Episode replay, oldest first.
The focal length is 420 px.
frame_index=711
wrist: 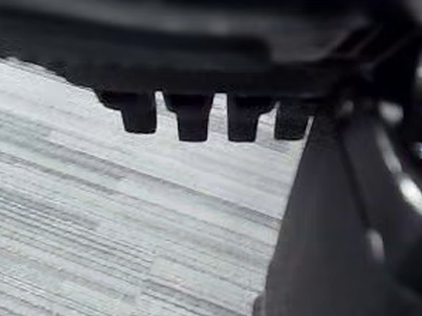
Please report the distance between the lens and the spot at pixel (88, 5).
Approx. 5 cm.
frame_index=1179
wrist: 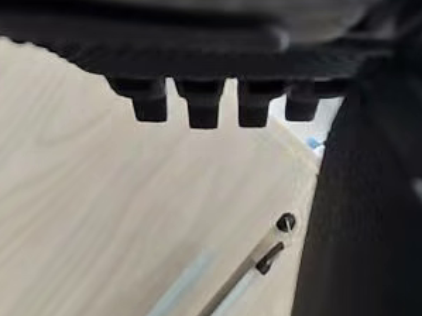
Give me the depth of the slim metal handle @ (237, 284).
Approx. 46 cm.
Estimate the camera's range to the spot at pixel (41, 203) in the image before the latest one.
Approx. 62 cm.
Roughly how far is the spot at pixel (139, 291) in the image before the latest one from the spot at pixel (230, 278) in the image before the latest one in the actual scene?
Approx. 12 cm.
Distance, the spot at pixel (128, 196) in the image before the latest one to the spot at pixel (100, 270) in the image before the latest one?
Approx. 11 cm.
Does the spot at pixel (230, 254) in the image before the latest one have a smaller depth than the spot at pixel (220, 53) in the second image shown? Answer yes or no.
No.
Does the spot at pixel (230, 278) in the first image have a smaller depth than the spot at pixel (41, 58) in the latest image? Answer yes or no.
No.
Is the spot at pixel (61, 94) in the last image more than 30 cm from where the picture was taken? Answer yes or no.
Yes.
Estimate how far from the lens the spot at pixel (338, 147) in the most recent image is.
Approx. 6 cm.
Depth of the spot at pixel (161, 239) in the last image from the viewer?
Approx. 44 cm.
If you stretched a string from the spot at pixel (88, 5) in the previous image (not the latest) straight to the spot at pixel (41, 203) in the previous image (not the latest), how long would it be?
Approx. 62 cm.
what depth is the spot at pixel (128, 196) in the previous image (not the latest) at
Approx. 62 cm.
